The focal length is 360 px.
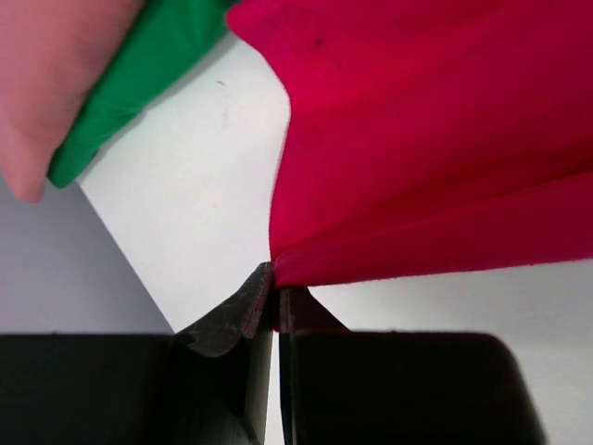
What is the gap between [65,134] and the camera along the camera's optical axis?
215mm

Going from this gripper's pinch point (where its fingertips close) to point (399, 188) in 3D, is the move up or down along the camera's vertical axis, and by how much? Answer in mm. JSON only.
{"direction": "up", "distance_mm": 33}

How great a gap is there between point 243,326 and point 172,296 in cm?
24.1

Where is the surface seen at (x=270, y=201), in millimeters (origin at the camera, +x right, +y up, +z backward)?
(-12, 14, -194)

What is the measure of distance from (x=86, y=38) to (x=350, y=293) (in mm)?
168

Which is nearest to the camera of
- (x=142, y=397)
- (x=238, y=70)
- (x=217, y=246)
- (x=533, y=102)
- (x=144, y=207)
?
(x=142, y=397)

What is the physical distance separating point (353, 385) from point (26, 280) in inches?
14.46

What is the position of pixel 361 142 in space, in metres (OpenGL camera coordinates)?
(0.029, 0.036, -0.153)

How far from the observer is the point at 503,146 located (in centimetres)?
12.8

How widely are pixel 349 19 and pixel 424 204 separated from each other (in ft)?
0.248

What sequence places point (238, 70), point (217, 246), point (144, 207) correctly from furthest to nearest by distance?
point (144, 207)
point (217, 246)
point (238, 70)

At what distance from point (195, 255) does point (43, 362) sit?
9.06 inches

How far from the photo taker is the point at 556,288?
13.5 centimetres

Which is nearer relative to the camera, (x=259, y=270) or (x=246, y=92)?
(x=259, y=270)

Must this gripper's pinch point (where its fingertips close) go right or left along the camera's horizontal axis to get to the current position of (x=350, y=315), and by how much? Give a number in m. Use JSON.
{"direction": "right", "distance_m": 0.038}

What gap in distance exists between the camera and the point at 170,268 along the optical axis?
0.285 m

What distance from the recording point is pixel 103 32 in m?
0.148

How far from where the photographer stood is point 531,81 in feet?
0.373

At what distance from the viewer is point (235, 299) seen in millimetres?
101

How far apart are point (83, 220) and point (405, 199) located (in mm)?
323

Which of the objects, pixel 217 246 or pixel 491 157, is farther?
pixel 217 246

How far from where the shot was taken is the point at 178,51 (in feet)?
0.516

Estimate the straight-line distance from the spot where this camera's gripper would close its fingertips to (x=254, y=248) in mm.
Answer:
72

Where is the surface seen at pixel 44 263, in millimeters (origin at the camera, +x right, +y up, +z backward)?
(-224, -32, -322)

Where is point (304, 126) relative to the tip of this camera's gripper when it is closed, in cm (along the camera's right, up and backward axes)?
(1.1, 6.3, -1.4)

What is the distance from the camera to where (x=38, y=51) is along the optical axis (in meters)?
0.157

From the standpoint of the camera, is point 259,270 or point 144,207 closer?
point 259,270
